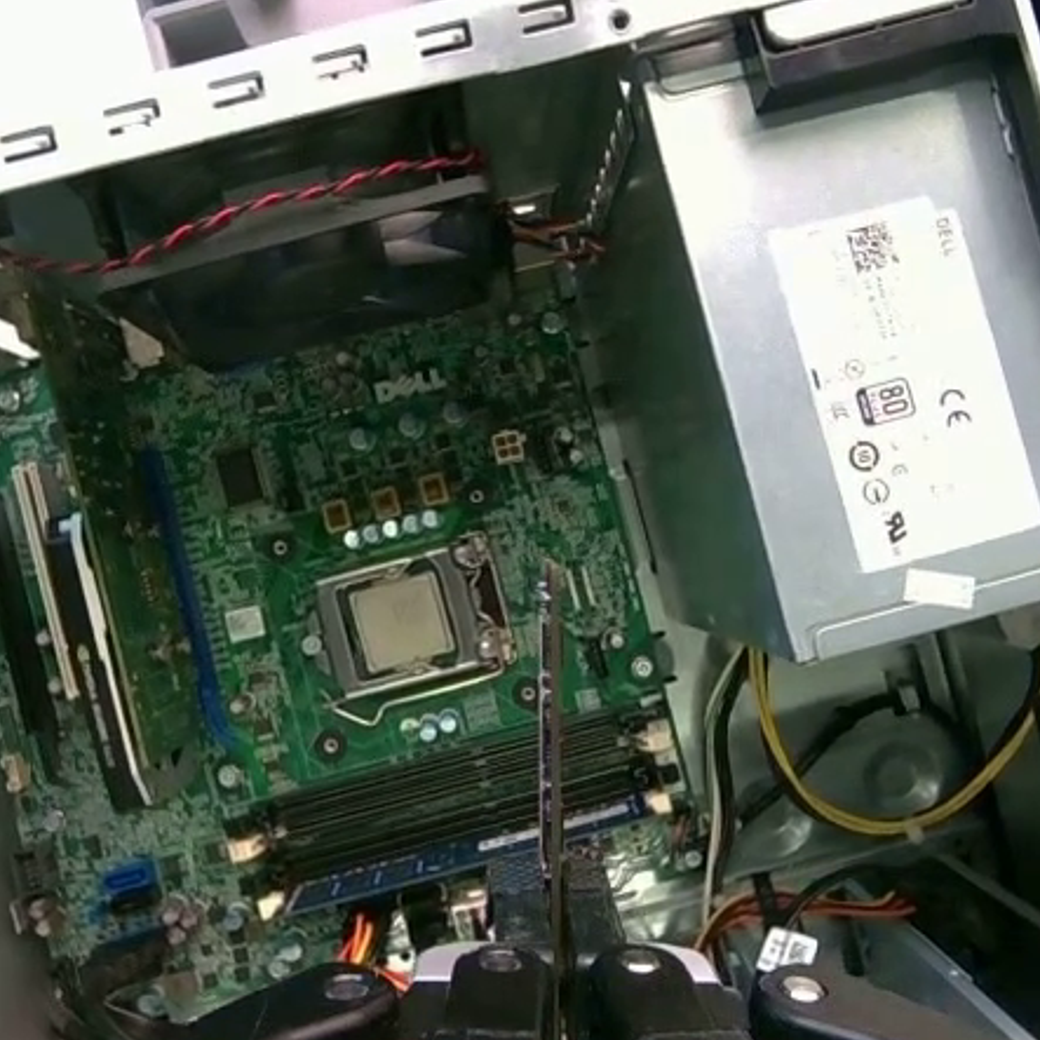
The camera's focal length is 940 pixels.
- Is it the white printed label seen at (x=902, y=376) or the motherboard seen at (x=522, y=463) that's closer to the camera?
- the white printed label
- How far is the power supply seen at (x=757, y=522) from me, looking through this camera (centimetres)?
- 20.6 cm
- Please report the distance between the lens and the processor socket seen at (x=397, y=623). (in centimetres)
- 33.9 cm
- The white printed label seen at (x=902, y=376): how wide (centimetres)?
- 4.2 cm
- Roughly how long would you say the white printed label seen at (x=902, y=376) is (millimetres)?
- 77 mm
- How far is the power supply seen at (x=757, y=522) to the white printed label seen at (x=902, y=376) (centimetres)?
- 4.5 cm
